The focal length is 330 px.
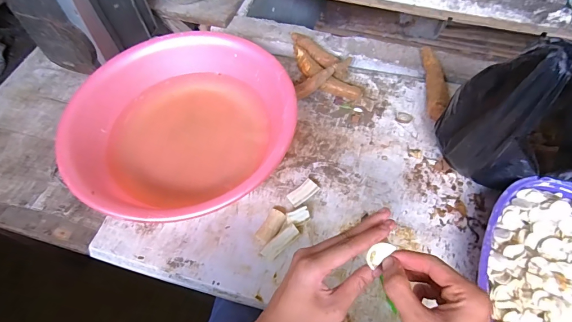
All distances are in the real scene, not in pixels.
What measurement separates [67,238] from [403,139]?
0.664 meters

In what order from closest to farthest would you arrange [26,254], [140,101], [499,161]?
[499,161] → [140,101] → [26,254]

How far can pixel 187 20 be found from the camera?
887 mm

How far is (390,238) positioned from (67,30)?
761 millimetres

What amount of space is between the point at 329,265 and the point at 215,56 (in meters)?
0.560

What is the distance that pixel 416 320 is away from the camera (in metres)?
0.270

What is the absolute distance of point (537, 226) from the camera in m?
0.506

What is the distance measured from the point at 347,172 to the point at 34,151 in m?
0.654

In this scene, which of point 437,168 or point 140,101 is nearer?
point 437,168

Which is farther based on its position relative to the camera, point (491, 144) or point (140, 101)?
point (140, 101)

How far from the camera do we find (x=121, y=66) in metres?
0.670

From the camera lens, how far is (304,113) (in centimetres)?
72.1

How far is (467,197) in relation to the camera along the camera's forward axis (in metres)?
0.603

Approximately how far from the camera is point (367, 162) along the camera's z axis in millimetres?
652

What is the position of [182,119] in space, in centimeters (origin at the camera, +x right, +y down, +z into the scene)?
(-21.8, -8.8, 69.4)

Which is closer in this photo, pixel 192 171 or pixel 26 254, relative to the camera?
pixel 192 171

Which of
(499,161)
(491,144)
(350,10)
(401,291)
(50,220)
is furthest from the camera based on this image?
(350,10)

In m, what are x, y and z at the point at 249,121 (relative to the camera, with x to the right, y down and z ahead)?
(-0.076, -0.081, 0.687)

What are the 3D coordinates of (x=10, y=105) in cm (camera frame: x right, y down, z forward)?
(-64.5, -13.0, 77.7)

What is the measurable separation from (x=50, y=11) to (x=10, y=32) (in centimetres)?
155.8

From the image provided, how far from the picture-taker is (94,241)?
58.9 centimetres

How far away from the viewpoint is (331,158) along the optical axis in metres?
0.660

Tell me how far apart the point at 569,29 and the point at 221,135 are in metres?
0.828
